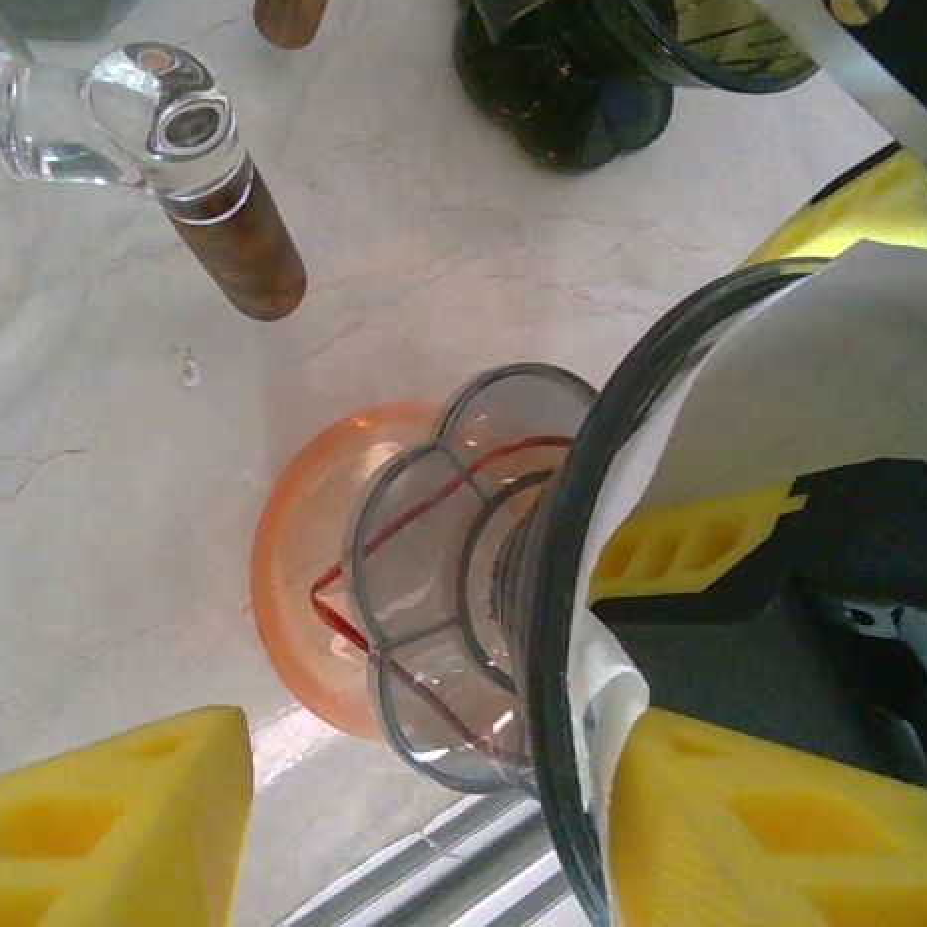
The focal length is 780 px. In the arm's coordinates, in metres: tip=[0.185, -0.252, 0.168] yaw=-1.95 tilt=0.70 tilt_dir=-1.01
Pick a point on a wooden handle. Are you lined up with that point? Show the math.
Wooden handle: at (291, 2)
Where the gripper would land, going straight down: (190, 616)
Offset right in the image ≈ 0.016 m
Offset up in the image ≈ 0.169 m
Image right, in the arm's axes = (cos(yaw), sin(yaw)) = (cos(-1.95), sin(-1.95)) = (-0.370, -0.929)
Image up, in the arm's axes = (-sin(yaw), cos(yaw)) = (0.929, -0.370)
Move = offset right * image right + offset up * image up = 0.016 * (-0.370, -0.929) + 0.169 * (0.929, -0.370) = (0.151, -0.077) m
New position = tip + move = (0.185, -0.252) + (0.151, -0.077) = (0.336, -0.329) m
Length of the move = sqrt(0.151^2 + (-0.077)^2) = 0.169 m
Lined up (within 0.02 m)? 0.169 >= 0.02, so no
